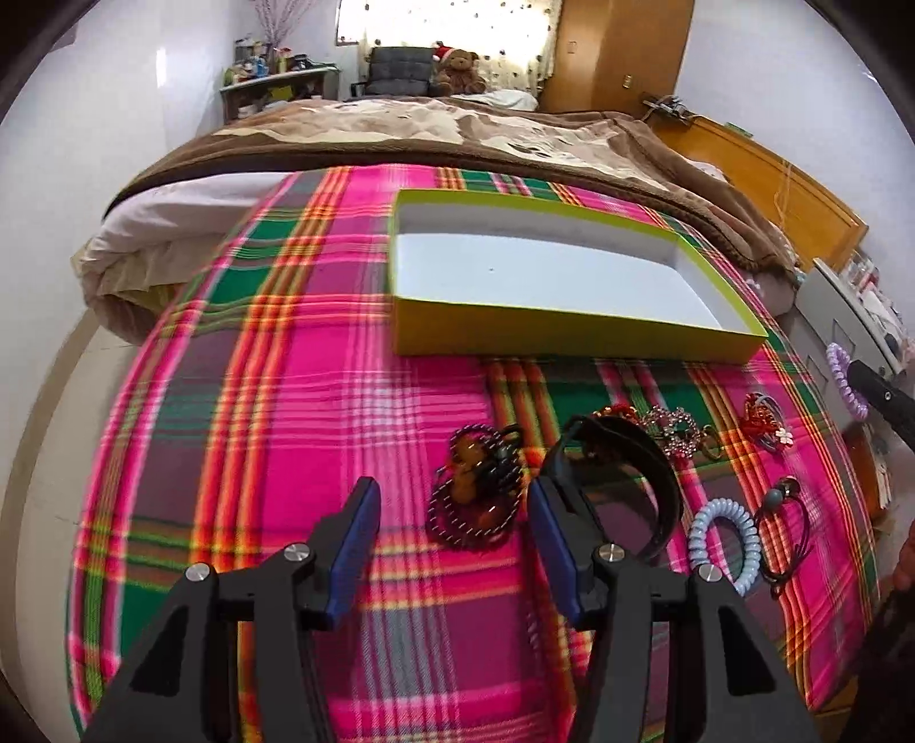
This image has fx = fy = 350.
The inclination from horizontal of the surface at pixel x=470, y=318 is 88°.
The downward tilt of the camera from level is 49°.
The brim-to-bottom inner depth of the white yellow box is 3.1 cm.
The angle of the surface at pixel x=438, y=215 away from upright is 18°.
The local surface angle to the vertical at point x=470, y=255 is 89°.
